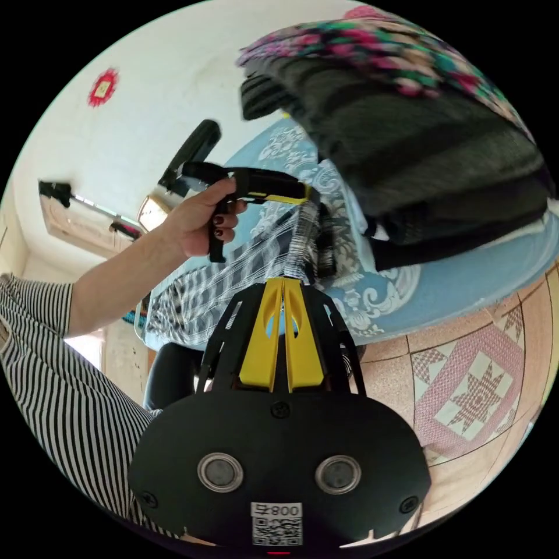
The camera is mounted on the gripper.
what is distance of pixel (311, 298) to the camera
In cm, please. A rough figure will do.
Roughly 10 cm.
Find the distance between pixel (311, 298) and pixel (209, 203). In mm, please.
roughly 156 mm
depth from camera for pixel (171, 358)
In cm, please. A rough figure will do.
42 cm from the camera.
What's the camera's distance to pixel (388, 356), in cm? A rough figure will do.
The depth is 50 cm.
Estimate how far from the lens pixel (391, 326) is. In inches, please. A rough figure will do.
Looks like 6 in.
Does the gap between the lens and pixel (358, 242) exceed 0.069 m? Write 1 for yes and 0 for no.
1
